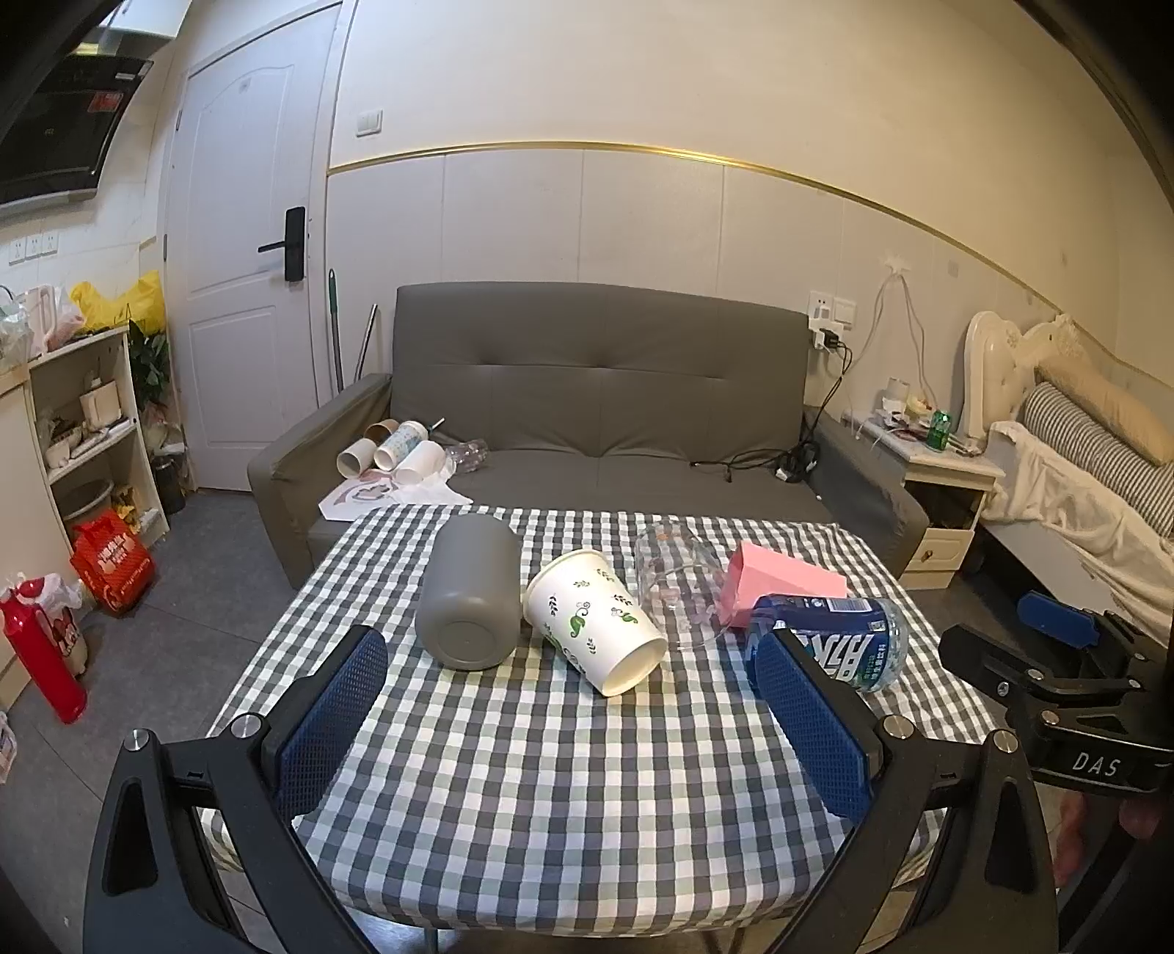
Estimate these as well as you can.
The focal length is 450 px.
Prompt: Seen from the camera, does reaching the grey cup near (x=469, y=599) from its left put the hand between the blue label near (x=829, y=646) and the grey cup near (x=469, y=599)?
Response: no

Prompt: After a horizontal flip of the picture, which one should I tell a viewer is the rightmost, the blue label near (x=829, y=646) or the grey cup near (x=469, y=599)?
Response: the grey cup

